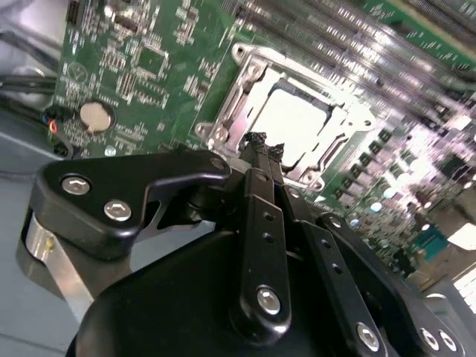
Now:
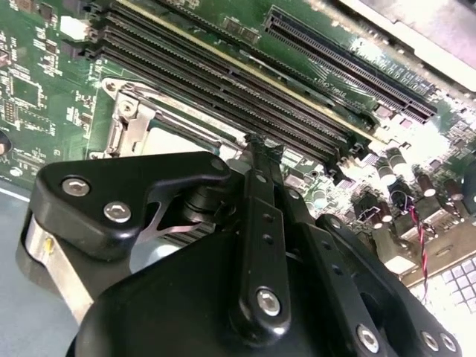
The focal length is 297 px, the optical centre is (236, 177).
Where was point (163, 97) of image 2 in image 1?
[288, 62]
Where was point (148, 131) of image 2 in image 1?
[269, 95]
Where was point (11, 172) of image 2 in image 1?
[105, 152]
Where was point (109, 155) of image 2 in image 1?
[219, 125]
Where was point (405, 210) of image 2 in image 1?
out of view
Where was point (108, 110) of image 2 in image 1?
[229, 78]
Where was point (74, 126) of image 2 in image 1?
[187, 97]
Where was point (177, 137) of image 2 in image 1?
[297, 100]
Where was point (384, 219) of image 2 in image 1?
[475, 177]
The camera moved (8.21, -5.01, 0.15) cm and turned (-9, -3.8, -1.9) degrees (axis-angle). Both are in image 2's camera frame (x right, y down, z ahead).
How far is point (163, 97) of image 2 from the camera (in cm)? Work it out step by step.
In image 1: (288, 62)
Lens distortion: small
With the camera's turn undone = (288, 62) rotated by (9, 3.8, 1.9) degrees = (319, 4)
Parallax in x = 319 − 163 = 156 px
Pixels from centre = 319 − 236 = 83 px
Depth = (focal length × move right − pixels from centre × move ahead) ÷ parallax = (297 × 8.21 − 83 × 0.15) ÷ 156 = (2438.37 − 12.45) ÷ 156 = 2425.92 ÷ 156 = 15.6 cm
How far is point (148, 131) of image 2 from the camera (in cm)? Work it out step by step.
In image 1: (269, 95)
Lens distortion: small
With the camera's turn undone = (269, 95) rotated by (9, 3.8, 1.9) degrees = (295, 42)
Parallax in x = 295 − 148 = 147 px
Pixels from centre = 295 − 236 = 59 px
Depth = (focal length × move right − pixels from centre × move ahead) ÷ parallax = (297 × 8.21 − 59 × 0.15) ÷ 147 = (2438.37 − 8.85) ÷ 147 = 2429.52 ÷ 147 = 16.5 cm
